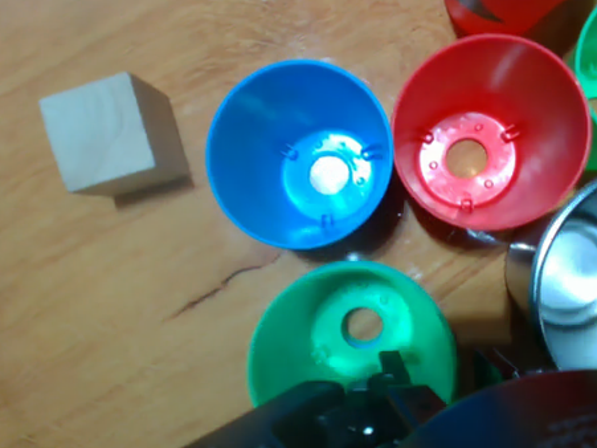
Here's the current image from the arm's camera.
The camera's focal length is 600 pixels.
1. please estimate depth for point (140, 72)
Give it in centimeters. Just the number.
34.3
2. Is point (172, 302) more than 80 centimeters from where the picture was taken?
No.
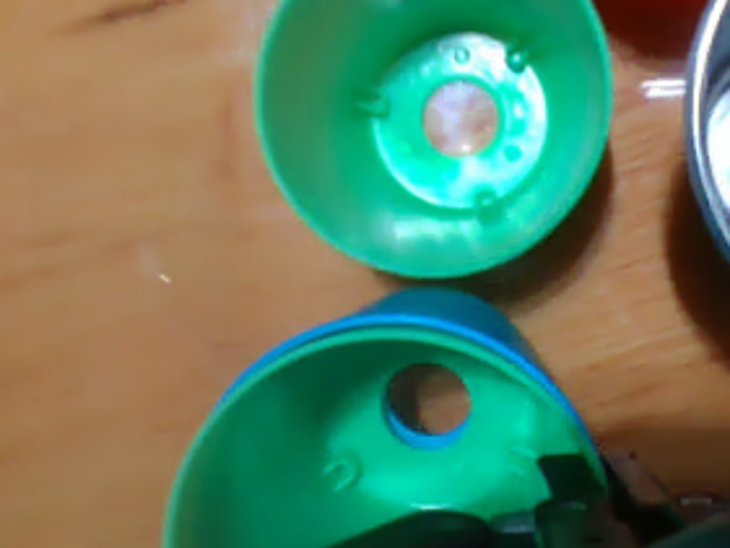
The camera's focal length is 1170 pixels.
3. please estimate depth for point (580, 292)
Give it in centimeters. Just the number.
33.7
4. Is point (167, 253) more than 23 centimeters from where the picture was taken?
Yes.
